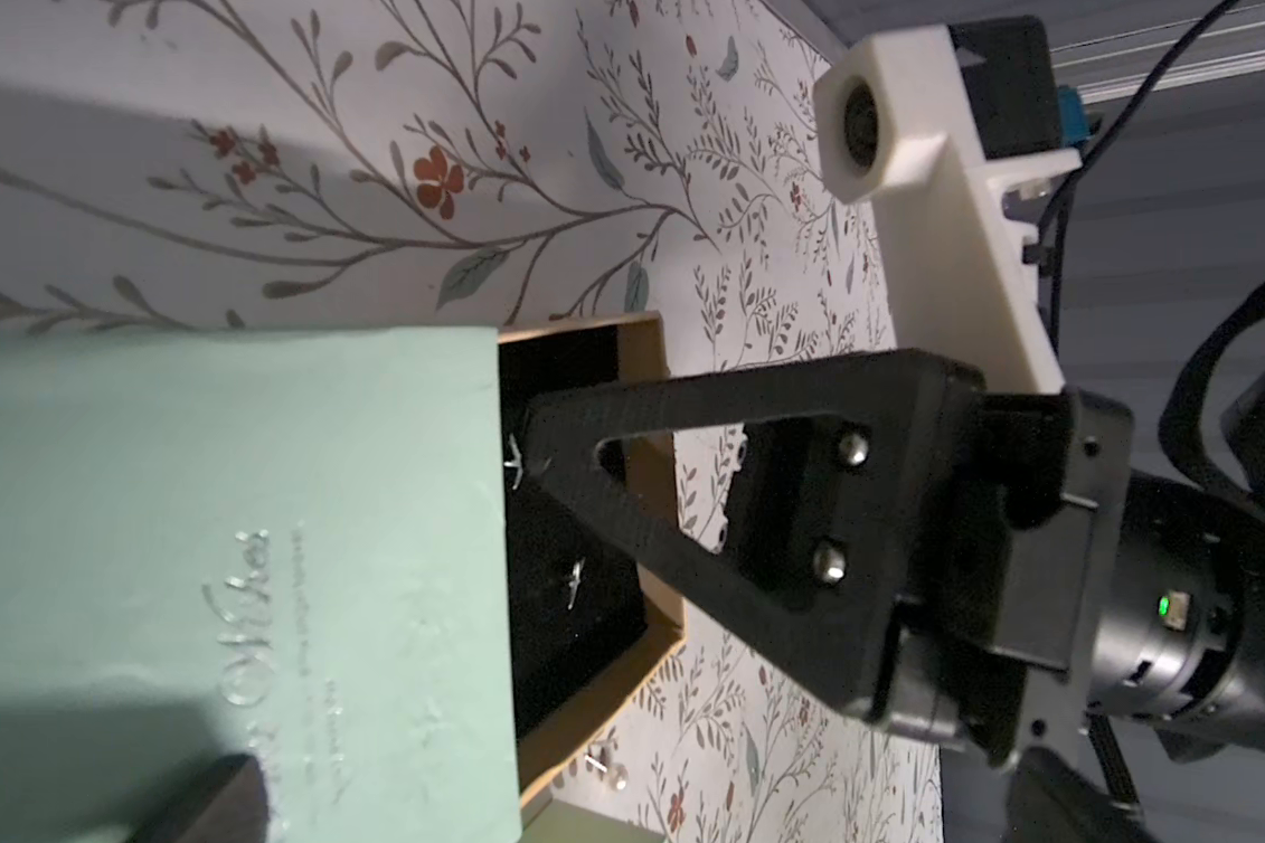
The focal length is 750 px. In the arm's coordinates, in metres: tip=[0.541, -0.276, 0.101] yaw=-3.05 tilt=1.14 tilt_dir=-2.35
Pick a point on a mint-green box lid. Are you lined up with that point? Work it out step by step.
Mint-green box lid: at (59, 567)
Spot straight below the gripper: (390, 734)
Offset right in the picture ≈ -0.048 m
Offset up in the picture ≈ 0.027 m
Picture right, in the arm's axes = (cos(yaw), sin(yaw)) = (cos(-3.05), sin(-3.05)) = (-0.996, -0.091)
Picture up, in the arm's axes = (-sin(yaw), cos(yaw)) = (0.091, -0.996)
Move = offset right × picture right + offset up × picture up = -0.048 × (-0.996, -0.091) + 0.027 × (0.091, -0.996) = (0.050, -0.023) m
Goal = tip + move = (0.541, -0.276) + (0.050, -0.023) = (0.591, -0.299) m
Length of the move = √(0.050² + (-0.023)²) = 0.055 m
Lined up (within 0.02 m)? 0.055 ≥ 0.02, so no
